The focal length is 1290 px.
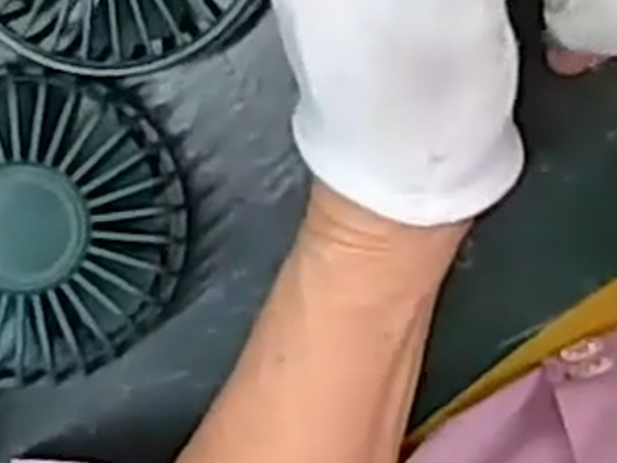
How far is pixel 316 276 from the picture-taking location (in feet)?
1.039

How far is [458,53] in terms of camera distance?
273mm

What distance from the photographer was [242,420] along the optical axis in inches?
13.10

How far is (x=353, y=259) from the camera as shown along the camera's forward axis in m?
0.310

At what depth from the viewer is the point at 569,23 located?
0.294 meters

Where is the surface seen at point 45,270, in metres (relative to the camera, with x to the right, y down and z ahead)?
(-0.067, 0.010, 0.328)

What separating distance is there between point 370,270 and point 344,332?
19 millimetres

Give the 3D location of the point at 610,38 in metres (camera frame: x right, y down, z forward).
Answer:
(0.069, -0.044, 0.294)

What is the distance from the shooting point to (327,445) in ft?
1.079

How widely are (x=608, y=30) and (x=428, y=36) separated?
0.161ft

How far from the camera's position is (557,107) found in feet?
1.192

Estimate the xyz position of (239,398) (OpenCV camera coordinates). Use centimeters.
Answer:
(-1.8, 4.3, 33.3)

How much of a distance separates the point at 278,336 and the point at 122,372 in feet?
0.285

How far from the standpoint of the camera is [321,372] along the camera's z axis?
1.052 feet

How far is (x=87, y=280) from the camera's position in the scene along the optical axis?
1.090ft
